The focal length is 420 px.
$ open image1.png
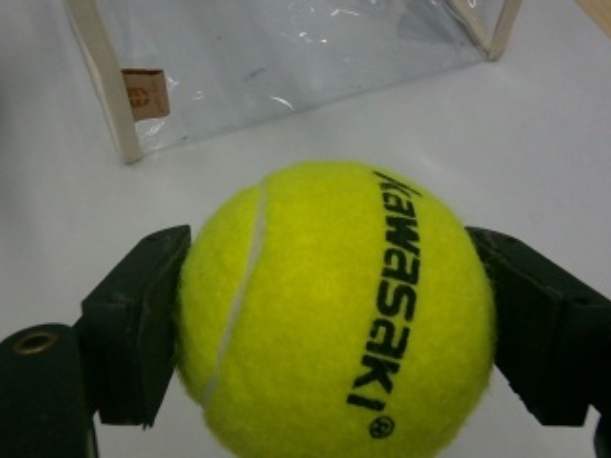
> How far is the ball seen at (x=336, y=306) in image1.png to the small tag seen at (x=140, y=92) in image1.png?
0.160 meters or so.
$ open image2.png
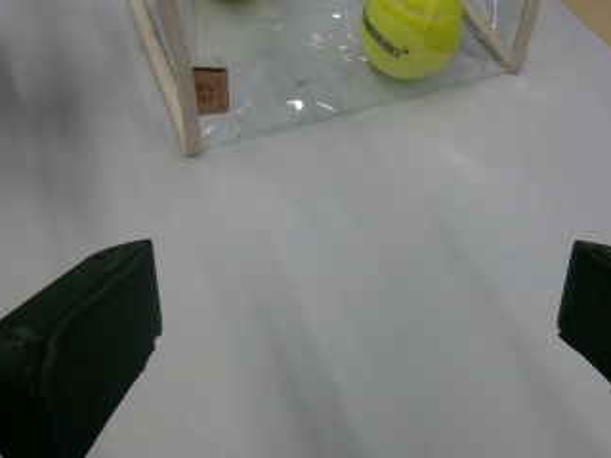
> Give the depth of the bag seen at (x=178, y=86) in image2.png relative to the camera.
About 0.207 meters from the camera.
